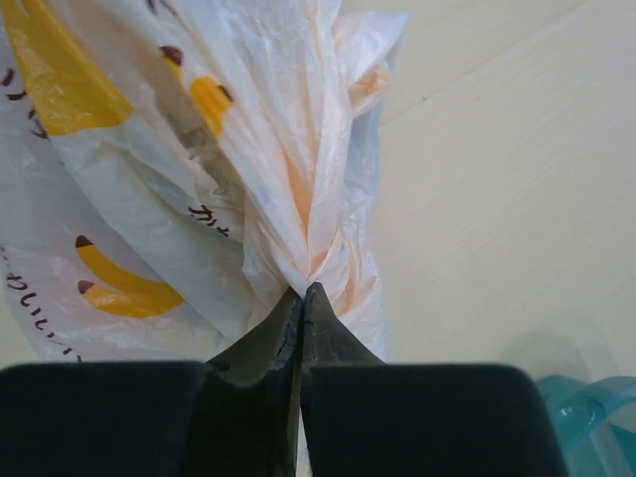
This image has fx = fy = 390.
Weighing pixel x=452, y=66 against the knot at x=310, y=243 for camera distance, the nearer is the knot at x=310, y=243.
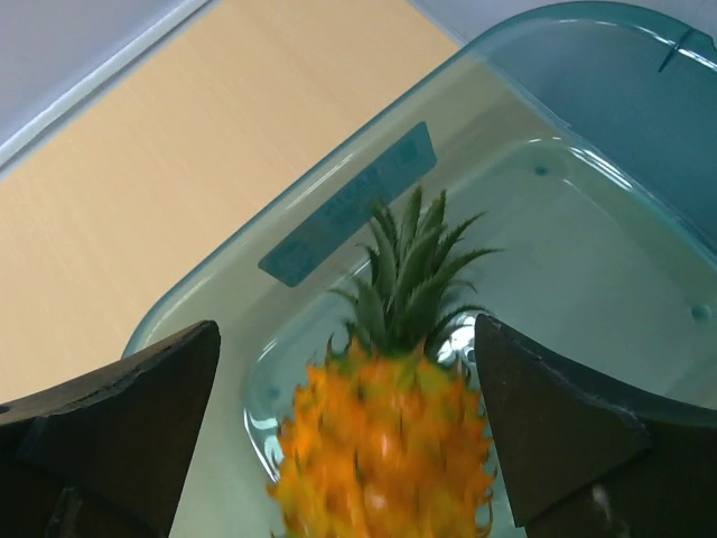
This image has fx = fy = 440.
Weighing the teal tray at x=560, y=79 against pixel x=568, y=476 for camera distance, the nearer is pixel x=568, y=476.
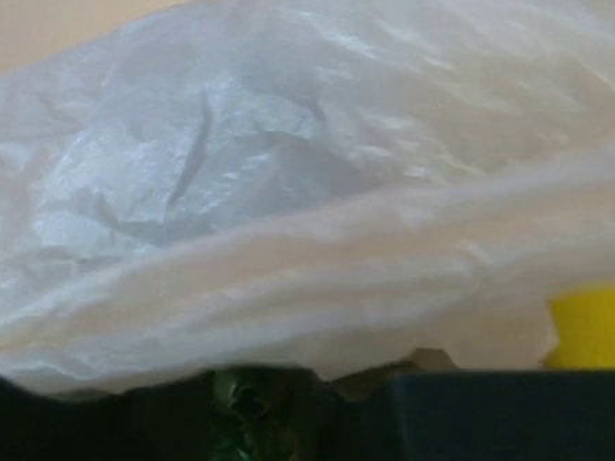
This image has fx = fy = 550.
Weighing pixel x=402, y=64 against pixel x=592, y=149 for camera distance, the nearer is pixel x=592, y=149.
